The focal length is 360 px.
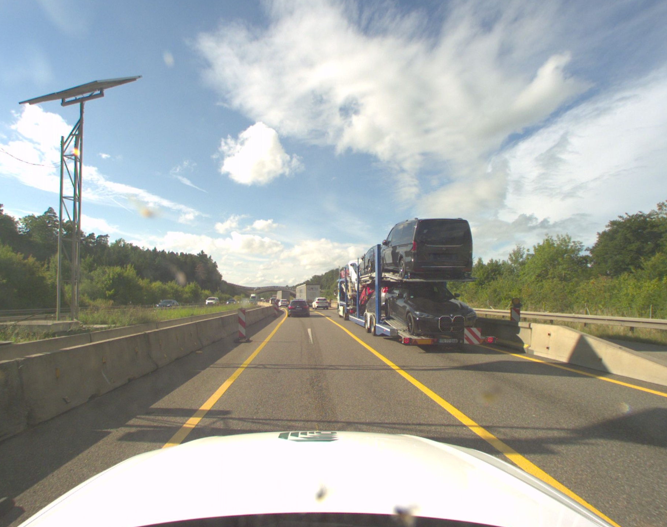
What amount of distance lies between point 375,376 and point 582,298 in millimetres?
32685

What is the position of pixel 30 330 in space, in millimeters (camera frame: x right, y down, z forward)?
(-6269, 1354, 6717)

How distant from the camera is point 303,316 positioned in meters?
30.3

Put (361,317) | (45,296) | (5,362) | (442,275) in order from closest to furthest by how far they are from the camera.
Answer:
(5,362), (442,275), (361,317), (45,296)

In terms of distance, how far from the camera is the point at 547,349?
9079 millimetres

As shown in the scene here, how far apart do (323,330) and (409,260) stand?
23.3 ft

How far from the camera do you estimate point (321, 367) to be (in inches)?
300

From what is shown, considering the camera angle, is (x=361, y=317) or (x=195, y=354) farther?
(x=361, y=317)

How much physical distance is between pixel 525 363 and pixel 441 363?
1.94 m

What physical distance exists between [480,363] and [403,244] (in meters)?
4.23

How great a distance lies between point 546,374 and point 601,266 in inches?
3432

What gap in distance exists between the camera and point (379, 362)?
8199 mm

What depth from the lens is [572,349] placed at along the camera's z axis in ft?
27.3

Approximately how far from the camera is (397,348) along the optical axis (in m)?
10.5

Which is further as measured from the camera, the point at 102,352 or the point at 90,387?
the point at 102,352

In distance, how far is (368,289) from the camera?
17854 millimetres

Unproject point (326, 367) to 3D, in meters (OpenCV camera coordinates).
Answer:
(-0.18, 2.26, 7.66)

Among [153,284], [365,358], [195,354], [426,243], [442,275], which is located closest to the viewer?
[365,358]

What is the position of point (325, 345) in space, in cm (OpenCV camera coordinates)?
(-32, 263, 1144)

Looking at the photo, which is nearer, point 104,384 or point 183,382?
point 104,384

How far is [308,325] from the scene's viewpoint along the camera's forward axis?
1995cm

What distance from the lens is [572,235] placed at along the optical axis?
164ft

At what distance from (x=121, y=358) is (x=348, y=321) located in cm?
1773
